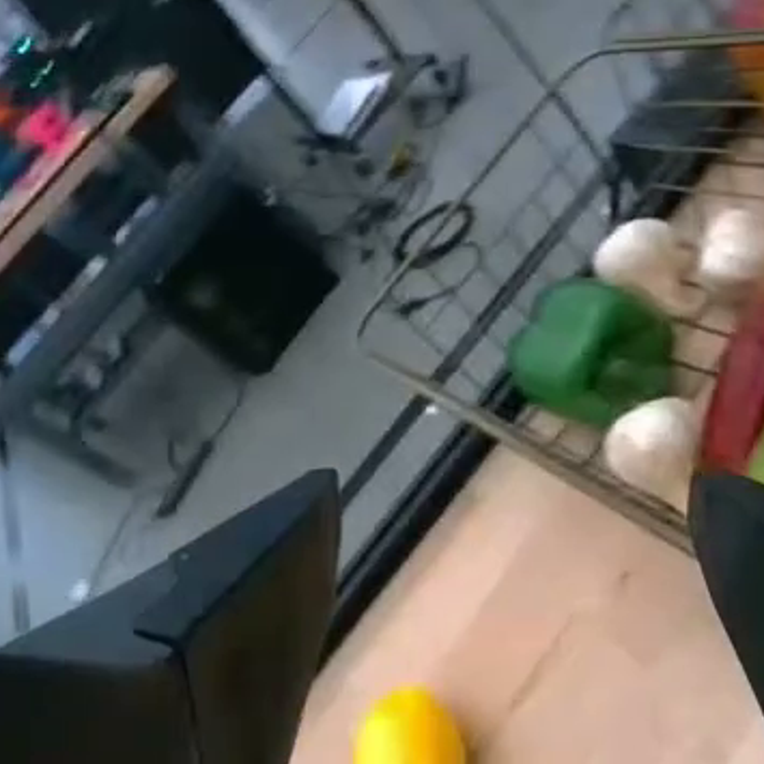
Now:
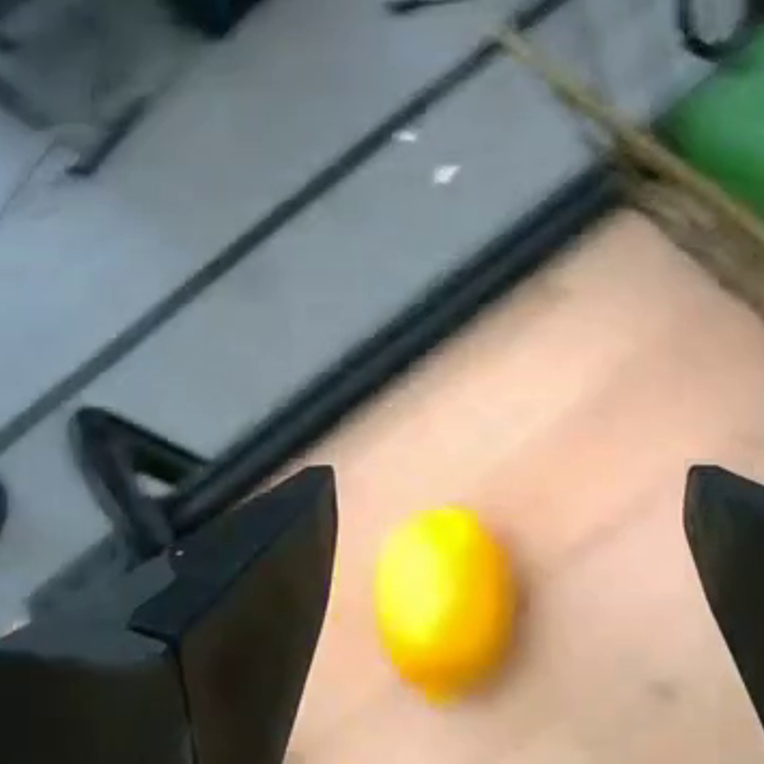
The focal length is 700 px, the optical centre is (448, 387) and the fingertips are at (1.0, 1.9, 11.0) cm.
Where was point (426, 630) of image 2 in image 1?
out of view
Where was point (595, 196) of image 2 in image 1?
[472, 434]
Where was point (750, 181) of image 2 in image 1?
[554, 390]
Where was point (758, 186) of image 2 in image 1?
[560, 392]
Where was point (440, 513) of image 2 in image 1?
[398, 692]
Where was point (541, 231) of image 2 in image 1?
[446, 465]
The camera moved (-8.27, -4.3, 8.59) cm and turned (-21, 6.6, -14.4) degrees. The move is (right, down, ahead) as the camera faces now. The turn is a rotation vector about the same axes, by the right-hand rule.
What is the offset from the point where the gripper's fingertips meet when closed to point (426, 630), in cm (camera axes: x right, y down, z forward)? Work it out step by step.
In image 1: out of view, so can't triangulate
Depth by eye: about 23.8 cm
Right of the camera = (x - centre x) * depth / focal length = (426 - 448) * 23.8 / 700 = -0.7 cm
Down from the camera = (y - centre y) * depth / focal length = (630 - 387) * 23.8 / 700 = 8.3 cm
Offset = (right, down, depth) - fingertips = (-0.7, 8.3, 23.8) - (1.0, 1.9, 11.0) = (-1.7, 6.4, 12.8) cm
Is that point where the fingertips would close? no
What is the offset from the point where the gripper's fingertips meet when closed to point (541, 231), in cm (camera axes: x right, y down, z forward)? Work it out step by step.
In image 1: (446, 465)
Lens distortion: small
Corrected for the turn = (446, 465) rotated by (21, -6.6, 14.4) degrees = (377, 193)
Shift in x = 377 - 541 = -164 px
Pixels from centre = 377 - 448 = -71 px
Depth = (focal length * move right - pixels from centre * move ahead) / shift = (700 * (-8.27) - (-71) * 8.59) / (-164) = (-5789 - (-609.89)) / (-164) = -5179.11 / (-164) = 31.6 cm
Right of the camera = (x - centre x) * depth / focal length = (541 - 448) * 31.6 / 700 = 4.2 cm
Down from the camera = (y - centre y) * depth / focal length = (231 - 387) * 31.6 / 700 = -7.0 cm
Offset = (right, down, depth) - fingertips = (4.2, -7.0, 31.6) - (1.0, 1.9, 11.0) = (3.2, -8.9, 20.6) cm
Is that point where the fingertips would close? no
